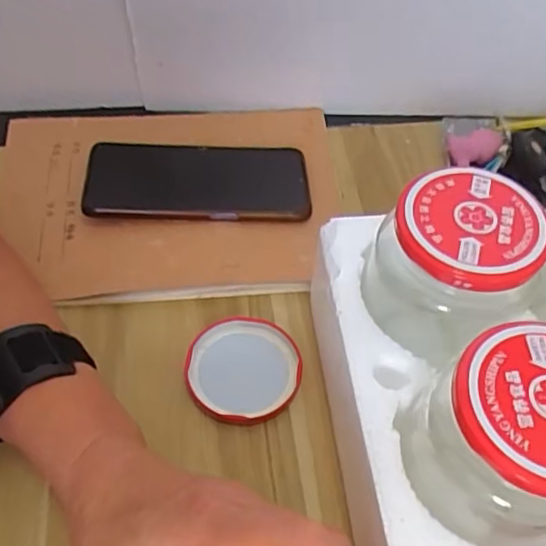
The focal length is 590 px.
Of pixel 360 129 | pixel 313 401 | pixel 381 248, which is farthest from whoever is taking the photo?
pixel 360 129

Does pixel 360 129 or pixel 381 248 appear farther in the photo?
pixel 360 129

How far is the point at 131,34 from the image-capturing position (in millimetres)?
460

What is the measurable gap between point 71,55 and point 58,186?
0.112 meters

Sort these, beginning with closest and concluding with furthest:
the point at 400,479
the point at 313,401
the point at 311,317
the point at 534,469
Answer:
the point at 534,469, the point at 400,479, the point at 313,401, the point at 311,317

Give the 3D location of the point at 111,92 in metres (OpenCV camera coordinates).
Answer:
(-0.134, -0.149, 0.506)

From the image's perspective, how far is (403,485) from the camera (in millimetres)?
258

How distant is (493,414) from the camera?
0.218 metres

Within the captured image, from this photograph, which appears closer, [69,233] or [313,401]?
[313,401]

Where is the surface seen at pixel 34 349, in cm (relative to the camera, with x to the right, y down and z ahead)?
(-12.6, 4.1, 31.2)

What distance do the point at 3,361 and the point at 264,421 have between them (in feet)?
0.490

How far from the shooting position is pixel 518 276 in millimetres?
263

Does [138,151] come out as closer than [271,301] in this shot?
No

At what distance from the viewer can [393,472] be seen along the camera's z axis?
261 mm

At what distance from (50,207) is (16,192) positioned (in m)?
0.040

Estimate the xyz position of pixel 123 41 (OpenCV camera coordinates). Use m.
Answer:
(-0.114, -0.175, 0.466)

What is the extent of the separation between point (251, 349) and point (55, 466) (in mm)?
143

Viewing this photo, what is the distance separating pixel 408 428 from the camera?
27.5 cm

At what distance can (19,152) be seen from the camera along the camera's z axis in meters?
0.481

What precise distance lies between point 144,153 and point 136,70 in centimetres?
7.3

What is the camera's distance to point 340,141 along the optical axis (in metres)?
0.511

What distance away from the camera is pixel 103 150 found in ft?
1.512

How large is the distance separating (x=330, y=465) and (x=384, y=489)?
8.6 centimetres
